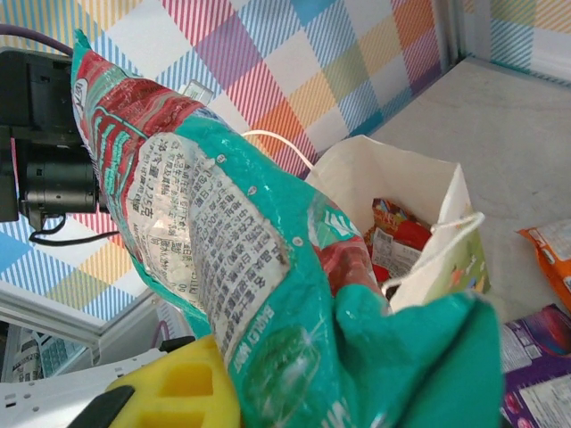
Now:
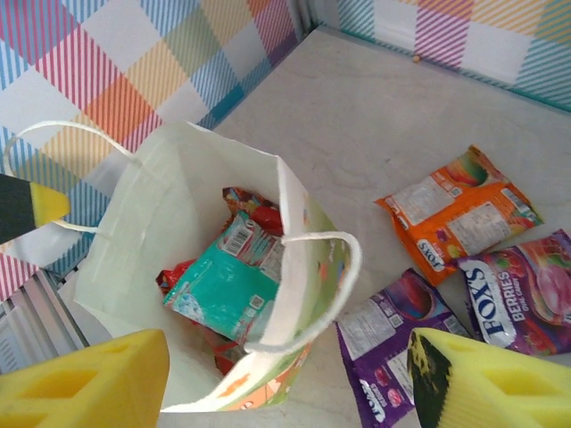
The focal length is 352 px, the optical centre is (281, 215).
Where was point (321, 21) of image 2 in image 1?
[469, 53]
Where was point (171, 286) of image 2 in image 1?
hidden
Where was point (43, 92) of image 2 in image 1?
[228, 110]
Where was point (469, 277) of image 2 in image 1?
out of view
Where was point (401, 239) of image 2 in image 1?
[545, 273]
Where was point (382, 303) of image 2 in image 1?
[518, 331]
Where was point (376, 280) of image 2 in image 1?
[510, 309]
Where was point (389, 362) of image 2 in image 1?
[521, 391]
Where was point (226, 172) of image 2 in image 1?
[376, 186]
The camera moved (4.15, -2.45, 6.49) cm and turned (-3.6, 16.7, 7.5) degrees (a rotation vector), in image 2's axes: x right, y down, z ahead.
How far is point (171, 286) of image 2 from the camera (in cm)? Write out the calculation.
Same point in image 1: hidden, so can't triangulate
Depth ~ 36.4 cm
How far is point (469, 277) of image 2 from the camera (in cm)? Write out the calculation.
Same point in image 1: out of view, so can't triangulate
Depth ~ 39.2 cm
